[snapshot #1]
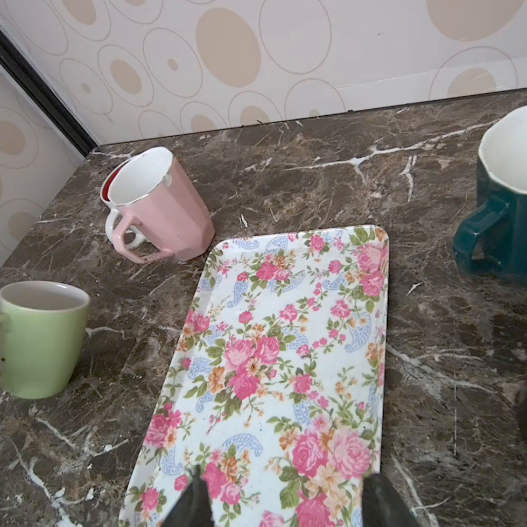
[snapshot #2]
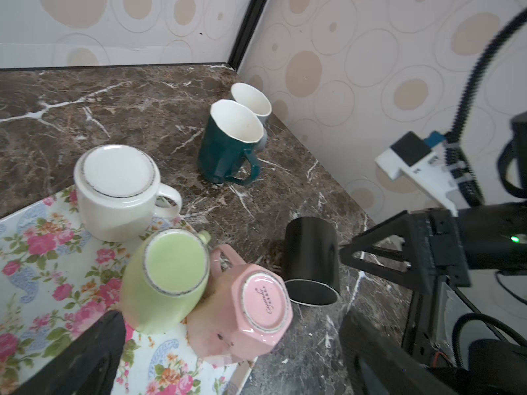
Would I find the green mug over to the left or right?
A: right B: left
B: left
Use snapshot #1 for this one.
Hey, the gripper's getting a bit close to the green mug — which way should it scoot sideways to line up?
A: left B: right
A: left
